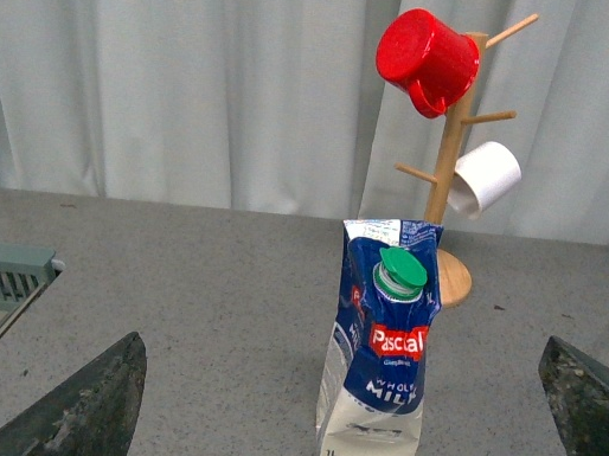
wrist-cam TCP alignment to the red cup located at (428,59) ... 105 mm right, then 17 mm up
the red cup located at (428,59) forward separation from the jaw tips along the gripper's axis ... 361 mm
